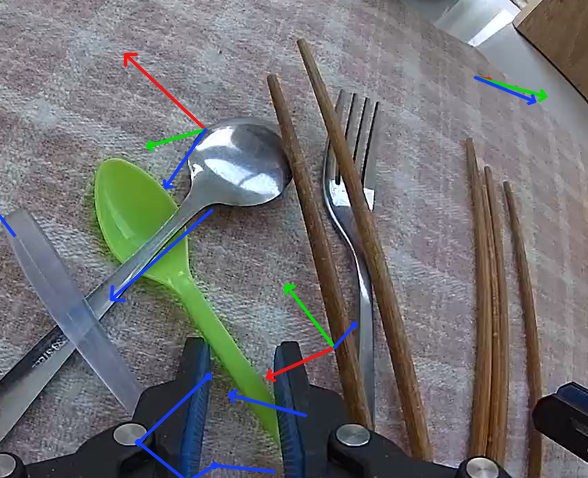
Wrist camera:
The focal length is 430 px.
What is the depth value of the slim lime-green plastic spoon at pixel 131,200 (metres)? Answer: 0.124 metres
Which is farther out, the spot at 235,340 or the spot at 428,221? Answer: the spot at 428,221
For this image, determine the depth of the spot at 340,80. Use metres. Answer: 0.191 metres
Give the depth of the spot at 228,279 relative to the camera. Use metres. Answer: 0.135 metres
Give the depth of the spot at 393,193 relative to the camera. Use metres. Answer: 0.181 metres
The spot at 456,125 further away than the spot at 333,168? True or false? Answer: true
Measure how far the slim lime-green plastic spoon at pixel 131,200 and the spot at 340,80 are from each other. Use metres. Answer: 0.117 metres
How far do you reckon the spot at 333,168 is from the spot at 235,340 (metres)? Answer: 0.078 metres
